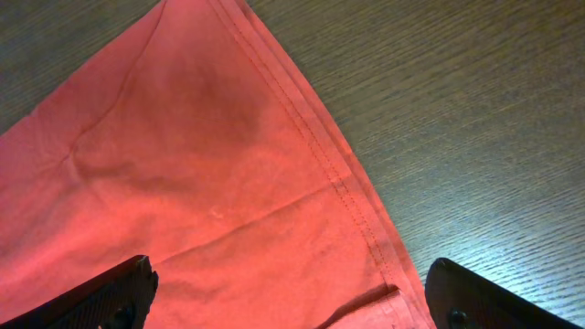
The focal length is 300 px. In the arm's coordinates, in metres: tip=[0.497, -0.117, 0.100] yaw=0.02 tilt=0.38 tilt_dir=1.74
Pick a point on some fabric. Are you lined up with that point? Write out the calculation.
Fabric: pixel (179, 161)
Where the gripper would land: (299, 207)
Error right in the picture ≈ -0.082 m
Error up in the picture ≈ 0.030 m
Picture right, in the arm's axes = (cos(yaw), sin(yaw)) = (cos(0.02), sin(0.02)) = (1.000, 0.020)
Picture up, in the arm's axes = (-sin(yaw), cos(yaw)) = (-0.020, 1.000)
Move = error right × picture right + error up × picture up = -0.082 × (1.000, 0.020) + 0.030 × (-0.020, 1.000) = (-0.083, 0.028) m
Target = tip + move = (0.497, -0.117) + (-0.083, 0.028) = (0.414, -0.089) m
Length of the move = √((-0.083)² + 0.028²) = 0.088 m
Lined up (within 0.02 m)? 0.088 ≥ 0.02, so no
